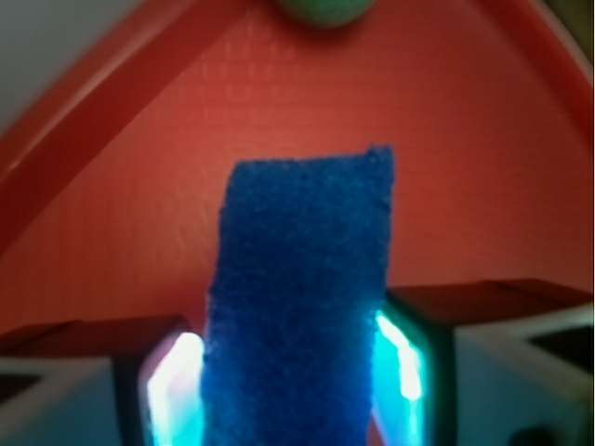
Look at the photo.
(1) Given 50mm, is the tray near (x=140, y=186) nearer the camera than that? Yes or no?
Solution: no
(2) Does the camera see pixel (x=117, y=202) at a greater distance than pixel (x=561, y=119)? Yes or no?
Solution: no
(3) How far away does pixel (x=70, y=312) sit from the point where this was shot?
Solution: 101mm
